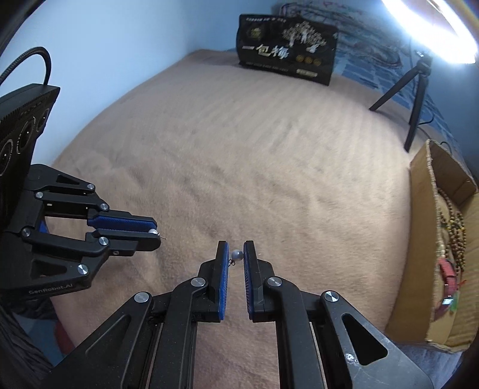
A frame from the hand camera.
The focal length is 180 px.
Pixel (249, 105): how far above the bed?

0.000 m

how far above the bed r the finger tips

0.031 m

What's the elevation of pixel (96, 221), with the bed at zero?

0.065 m

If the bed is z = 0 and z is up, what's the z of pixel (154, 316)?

0.084 m

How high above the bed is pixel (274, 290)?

0.074 m

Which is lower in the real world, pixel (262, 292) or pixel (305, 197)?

pixel (305, 197)

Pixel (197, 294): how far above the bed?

0.077 m

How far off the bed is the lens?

0.160 m

